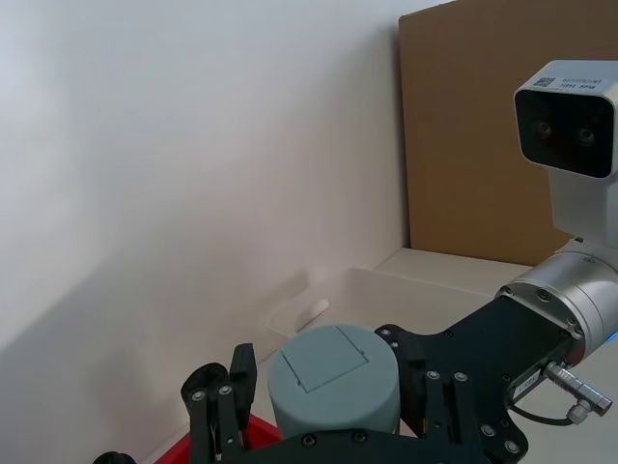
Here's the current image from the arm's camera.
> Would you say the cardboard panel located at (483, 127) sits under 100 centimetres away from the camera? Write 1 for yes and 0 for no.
1
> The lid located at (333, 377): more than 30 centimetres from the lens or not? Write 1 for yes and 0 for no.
0
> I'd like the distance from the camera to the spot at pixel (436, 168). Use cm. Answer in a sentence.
Measured from the camera, the spot at pixel (436, 168) is 81.1 centimetres away.
